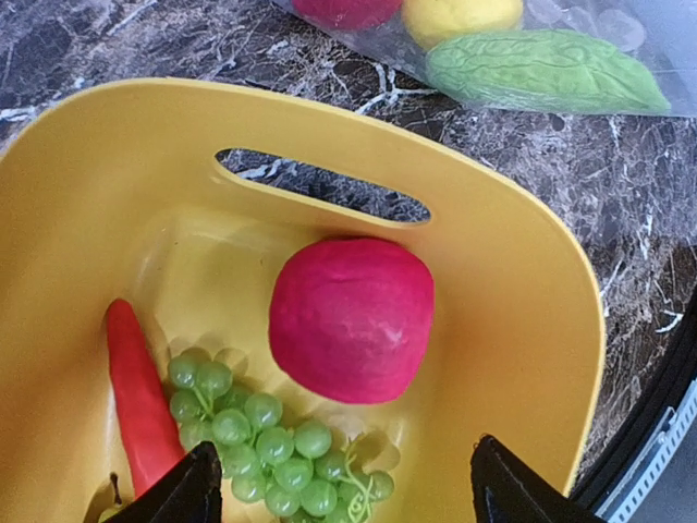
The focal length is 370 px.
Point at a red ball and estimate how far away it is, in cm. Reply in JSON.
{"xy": [352, 302], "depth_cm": 13.6}
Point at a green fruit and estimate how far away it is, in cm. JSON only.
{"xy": [546, 70], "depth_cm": 13.5}
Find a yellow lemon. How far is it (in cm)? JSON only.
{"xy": [431, 21], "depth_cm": 17.9}
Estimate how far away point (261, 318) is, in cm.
19.7
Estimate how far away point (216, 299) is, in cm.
19.3
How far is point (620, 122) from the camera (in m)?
0.26
